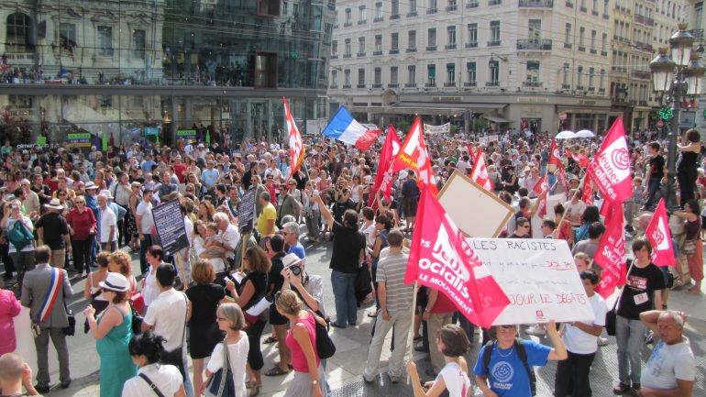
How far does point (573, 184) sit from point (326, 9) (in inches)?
1028

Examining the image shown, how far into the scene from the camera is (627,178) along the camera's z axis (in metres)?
8.39

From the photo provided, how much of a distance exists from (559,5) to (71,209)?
47.6m

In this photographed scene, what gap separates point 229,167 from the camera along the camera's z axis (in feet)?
56.0

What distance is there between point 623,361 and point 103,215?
8.77 metres

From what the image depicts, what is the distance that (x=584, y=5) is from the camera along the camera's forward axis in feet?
177

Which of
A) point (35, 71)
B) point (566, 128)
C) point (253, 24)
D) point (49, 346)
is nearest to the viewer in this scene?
point (49, 346)

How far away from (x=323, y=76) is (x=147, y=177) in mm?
25228

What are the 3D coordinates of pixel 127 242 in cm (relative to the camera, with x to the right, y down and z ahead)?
(-492, 96, 1322)

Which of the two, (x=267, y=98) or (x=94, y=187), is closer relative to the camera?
(x=94, y=187)

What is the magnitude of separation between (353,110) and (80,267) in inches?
1821

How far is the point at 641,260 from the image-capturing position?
642 centimetres

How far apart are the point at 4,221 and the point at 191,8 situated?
72.5 ft

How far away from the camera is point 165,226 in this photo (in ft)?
24.8

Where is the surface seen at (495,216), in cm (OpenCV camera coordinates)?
(175, 23, 743)

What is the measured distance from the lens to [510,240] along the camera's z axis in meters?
5.21

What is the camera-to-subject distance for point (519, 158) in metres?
23.1

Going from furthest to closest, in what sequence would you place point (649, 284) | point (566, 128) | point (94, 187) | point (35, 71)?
1. point (566, 128)
2. point (35, 71)
3. point (94, 187)
4. point (649, 284)

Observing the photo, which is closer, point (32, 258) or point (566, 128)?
point (32, 258)

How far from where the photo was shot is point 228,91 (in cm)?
3212

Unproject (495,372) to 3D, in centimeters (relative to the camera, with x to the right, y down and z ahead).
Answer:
(108, 132, 458)

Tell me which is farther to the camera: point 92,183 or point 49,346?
point 92,183

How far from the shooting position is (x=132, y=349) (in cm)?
448
